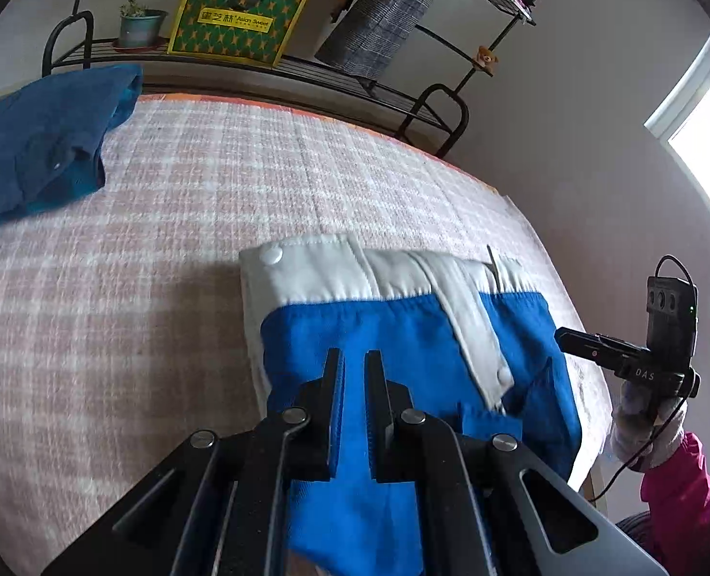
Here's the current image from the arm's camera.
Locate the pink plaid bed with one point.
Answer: x=111, y=315
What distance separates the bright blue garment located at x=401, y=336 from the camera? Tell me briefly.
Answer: Roughly 19 cm from the viewpoint.
